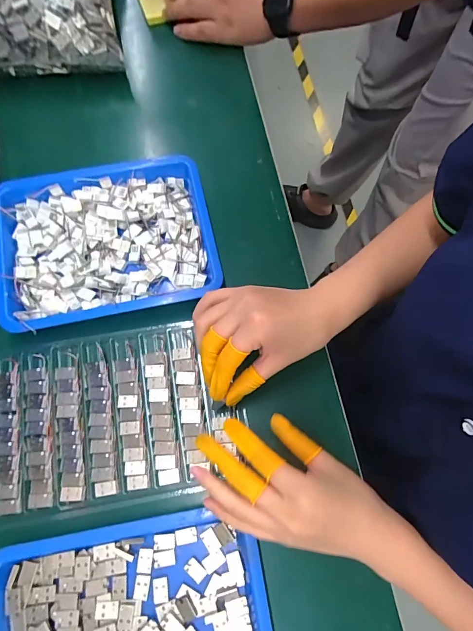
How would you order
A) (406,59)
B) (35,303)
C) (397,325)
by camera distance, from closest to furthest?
(397,325)
(35,303)
(406,59)

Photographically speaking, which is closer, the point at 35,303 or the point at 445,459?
the point at 445,459

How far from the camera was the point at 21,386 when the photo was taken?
0.337 meters

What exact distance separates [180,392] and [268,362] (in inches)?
3.80

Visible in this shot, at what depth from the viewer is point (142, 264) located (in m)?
0.392

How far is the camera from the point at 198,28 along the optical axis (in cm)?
51.8

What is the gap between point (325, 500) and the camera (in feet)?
0.760

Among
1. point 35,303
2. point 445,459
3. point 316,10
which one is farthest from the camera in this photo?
point 316,10

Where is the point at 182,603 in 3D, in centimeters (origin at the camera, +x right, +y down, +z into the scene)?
(-4.4, 24.1, 26.0)

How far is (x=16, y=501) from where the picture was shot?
294mm

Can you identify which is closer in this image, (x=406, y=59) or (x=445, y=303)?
(x=445, y=303)

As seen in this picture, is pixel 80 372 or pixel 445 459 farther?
pixel 80 372

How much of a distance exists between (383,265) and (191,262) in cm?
18.9

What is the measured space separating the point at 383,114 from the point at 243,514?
2.982ft

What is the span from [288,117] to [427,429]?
1.672m

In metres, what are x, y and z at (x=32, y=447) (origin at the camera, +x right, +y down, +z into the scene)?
(-0.184, 0.125, 0.312)

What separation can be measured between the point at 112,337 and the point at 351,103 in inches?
33.40

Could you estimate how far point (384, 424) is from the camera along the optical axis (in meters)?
0.276

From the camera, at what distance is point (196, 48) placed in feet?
1.730

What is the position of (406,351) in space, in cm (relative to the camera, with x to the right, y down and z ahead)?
(12.8, 3.1, 25.9)

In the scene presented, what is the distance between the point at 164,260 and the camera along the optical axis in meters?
0.389

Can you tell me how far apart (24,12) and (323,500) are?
585 millimetres

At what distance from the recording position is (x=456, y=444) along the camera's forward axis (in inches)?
8.05
